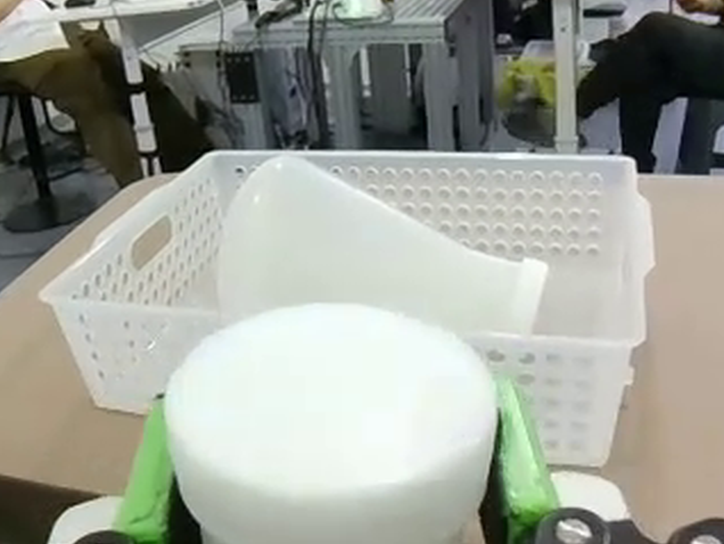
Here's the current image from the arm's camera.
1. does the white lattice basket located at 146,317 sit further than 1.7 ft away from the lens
No
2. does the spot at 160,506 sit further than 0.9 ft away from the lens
No
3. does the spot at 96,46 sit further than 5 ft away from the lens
Yes
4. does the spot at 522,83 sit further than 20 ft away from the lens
No
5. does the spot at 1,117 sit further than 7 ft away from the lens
Yes
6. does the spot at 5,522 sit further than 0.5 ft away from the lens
Yes
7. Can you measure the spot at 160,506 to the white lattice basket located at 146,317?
0.9 ft
